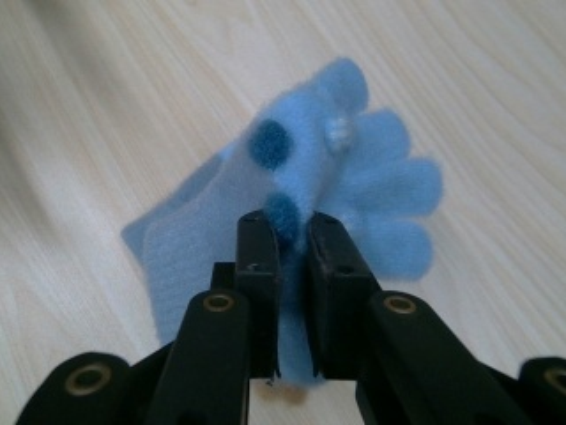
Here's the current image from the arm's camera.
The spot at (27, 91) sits 210 millimeters from the camera.
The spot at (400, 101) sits 231 millimeters from the camera.
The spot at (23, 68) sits 213 millimeters from the camera.
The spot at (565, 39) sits 248 millimeters from the camera.
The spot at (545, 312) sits 214 millimeters from the camera.
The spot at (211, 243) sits 102 millimeters from the camera.
